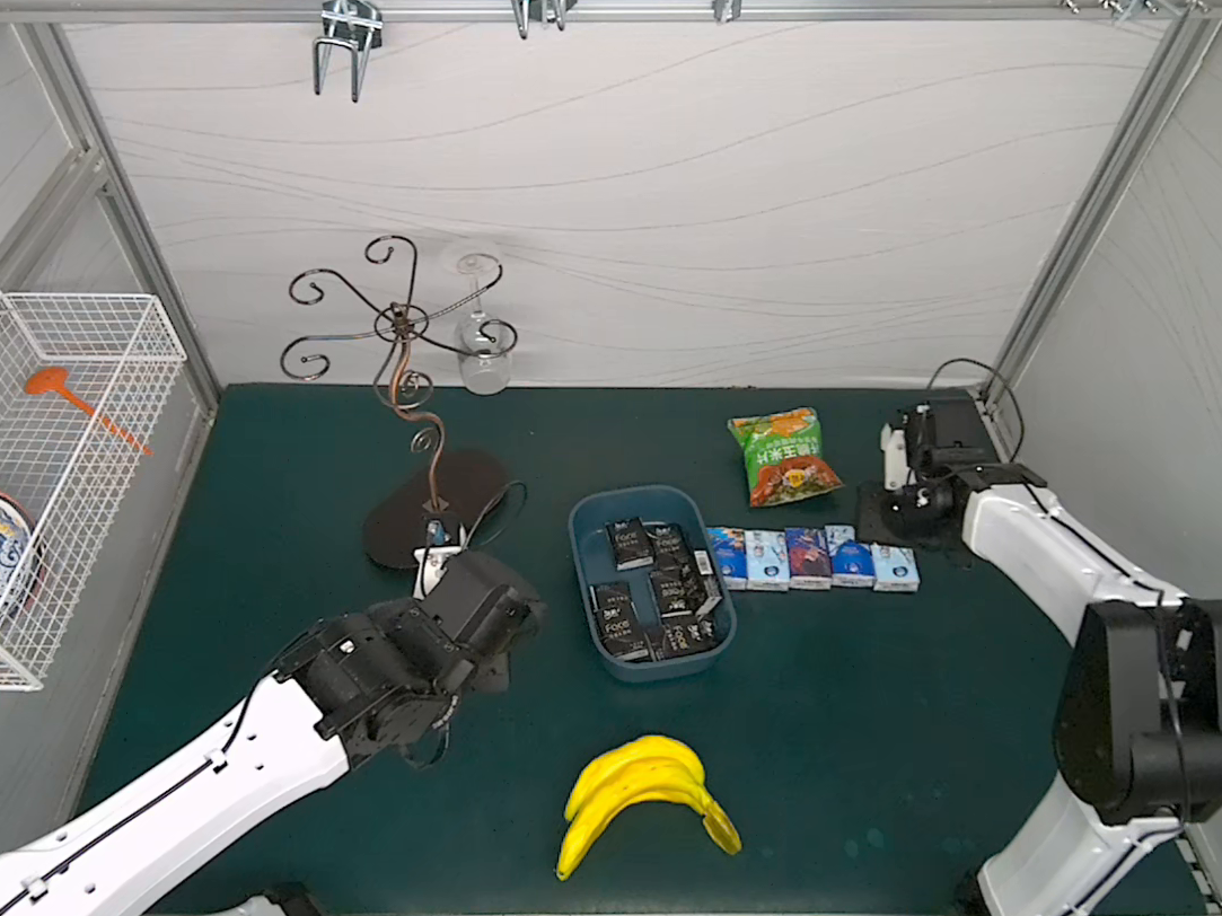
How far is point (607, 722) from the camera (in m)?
0.919
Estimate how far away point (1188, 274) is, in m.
0.895
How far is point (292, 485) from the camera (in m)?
1.112
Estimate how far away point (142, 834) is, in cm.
43.2
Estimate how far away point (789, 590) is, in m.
1.016
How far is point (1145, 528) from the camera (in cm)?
80.5
